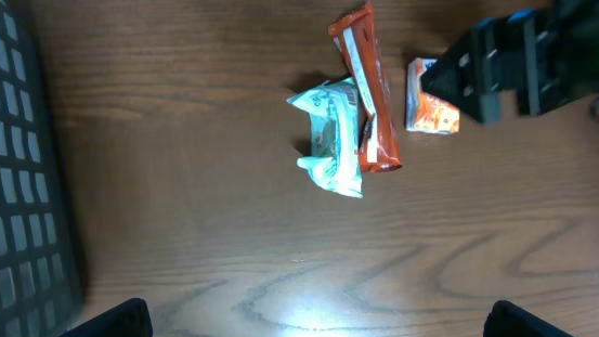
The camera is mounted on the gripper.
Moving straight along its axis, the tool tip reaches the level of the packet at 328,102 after 0.27 m.
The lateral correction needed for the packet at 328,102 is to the right.
